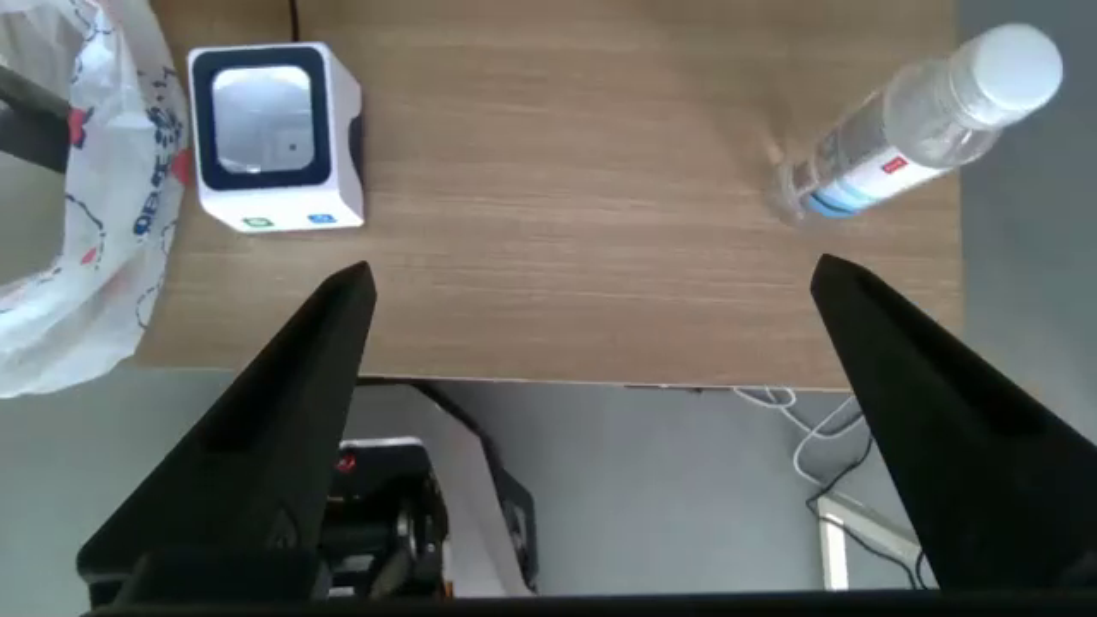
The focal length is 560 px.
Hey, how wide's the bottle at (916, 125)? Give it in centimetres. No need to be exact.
5 centimetres.

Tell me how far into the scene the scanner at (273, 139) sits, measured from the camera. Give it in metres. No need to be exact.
0.36 metres.

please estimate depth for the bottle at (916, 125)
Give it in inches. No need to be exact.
10 inches.

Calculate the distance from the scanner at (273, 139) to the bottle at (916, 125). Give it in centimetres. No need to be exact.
36 centimetres.

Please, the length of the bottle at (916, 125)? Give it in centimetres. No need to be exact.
17 centimetres.

